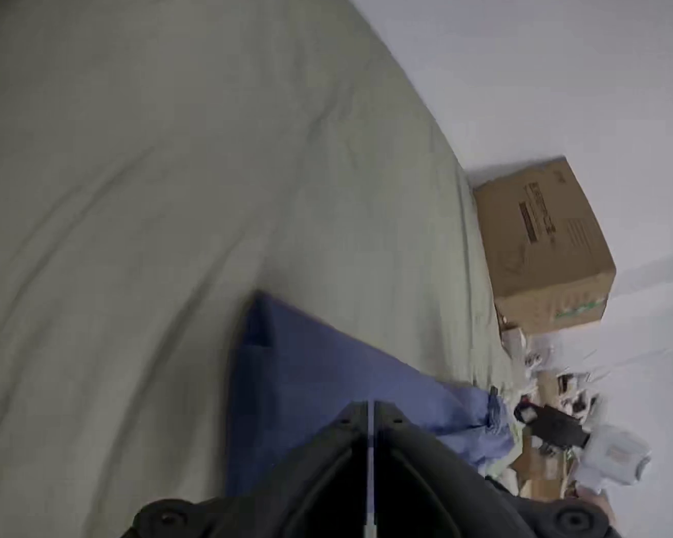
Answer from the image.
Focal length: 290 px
Q: How far is the surface at column 220, row 392 from the surface at column 607, row 171? Reply in plain English.
A: The estimated distance from the surface at column 607, row 171 to the surface at column 220, row 392 is 67.0 inches.
Q: Please report the distance between the lens and the surface at column 304, row 218. Reply in plain English.
A: From the viewpoint of this photo, the surface at column 304, row 218 is 9.8 inches away.
Q: What's the distance from my viewpoint to the surface at column 607, row 171? Reply in plain English.
A: The surface at column 607, row 171 is at a depth of 37.7 inches.
Q: The surface at column 179, row 235 — depth? Reply in plain English.
A: Measured from the camera, the surface at column 179, row 235 is 6.1 inches away.
Q: I'd like the distance from the camera to the surface at column 610, row 280. Reply in plain English.
A: The distance between the camera and the surface at column 610, row 280 comes out to 29.1 inches.
Q: Estimate the camera's range to the surface at column 220, row 392. Reply in plain English.
A: The range from the camera to the surface at column 220, row 392 is 5.8 inches.
